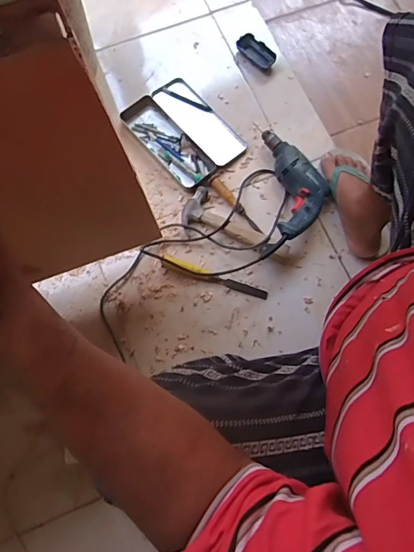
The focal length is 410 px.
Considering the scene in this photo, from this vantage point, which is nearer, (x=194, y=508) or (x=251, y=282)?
(x=194, y=508)

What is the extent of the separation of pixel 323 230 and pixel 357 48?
57.6cm

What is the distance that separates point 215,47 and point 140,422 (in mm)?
1037

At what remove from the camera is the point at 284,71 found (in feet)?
3.425

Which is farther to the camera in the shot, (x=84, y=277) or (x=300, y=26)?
(x=300, y=26)

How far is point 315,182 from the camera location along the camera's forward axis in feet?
2.954

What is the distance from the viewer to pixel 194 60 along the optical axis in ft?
3.480

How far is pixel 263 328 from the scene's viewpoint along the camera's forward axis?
2.856 ft

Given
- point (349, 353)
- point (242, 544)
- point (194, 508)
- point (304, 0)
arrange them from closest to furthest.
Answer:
point (242, 544) < point (194, 508) < point (349, 353) < point (304, 0)

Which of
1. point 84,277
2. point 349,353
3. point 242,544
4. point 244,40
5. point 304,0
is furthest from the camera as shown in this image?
point 304,0

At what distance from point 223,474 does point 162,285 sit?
594mm

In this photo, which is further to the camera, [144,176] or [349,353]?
[144,176]

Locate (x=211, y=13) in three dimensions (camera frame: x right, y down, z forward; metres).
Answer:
(0.011, -0.709, 1.098)

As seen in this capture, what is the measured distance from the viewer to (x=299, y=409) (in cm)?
44.1

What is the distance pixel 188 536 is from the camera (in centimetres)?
29.3

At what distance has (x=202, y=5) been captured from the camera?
1.091m

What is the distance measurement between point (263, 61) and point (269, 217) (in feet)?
1.400

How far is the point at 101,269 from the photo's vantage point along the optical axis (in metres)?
0.900

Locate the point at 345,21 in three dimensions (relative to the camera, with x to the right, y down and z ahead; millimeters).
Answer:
(392, -719, 1149)

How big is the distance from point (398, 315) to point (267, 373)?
0.530 ft

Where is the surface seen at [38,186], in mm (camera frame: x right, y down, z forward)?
(-299, -158, 723)

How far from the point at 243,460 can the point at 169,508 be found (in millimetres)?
73

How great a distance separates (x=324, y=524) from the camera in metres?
0.263
